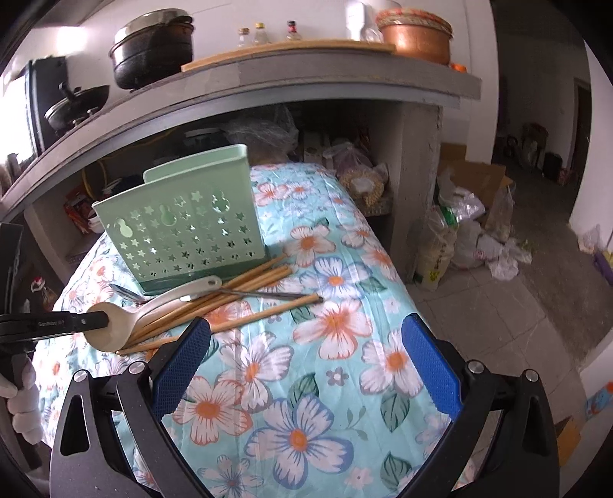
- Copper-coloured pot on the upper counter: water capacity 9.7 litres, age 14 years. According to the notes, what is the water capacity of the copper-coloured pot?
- Its water capacity is 9.7 litres.
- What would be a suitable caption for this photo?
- A robot gripper holds a spoon over a flowery tablecloth in a cluttered kitchen.
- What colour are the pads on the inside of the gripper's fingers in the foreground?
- The pads are blue.
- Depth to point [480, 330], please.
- 67.3 centimetres
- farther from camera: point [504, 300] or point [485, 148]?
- Point [485, 148]
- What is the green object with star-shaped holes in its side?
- It is a plastic basket.
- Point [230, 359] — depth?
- 19.5 centimetres
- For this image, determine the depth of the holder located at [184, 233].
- 23.3 centimetres
